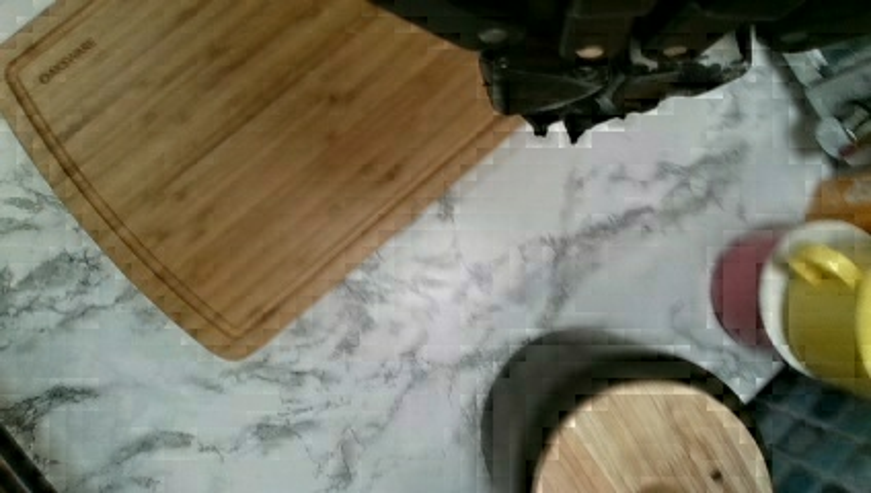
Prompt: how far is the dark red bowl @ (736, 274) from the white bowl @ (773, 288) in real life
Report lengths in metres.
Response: ~0.047 meters.

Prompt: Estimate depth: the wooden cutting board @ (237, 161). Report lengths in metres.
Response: ~0.483 meters.

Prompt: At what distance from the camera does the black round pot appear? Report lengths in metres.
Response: ~0.408 meters.

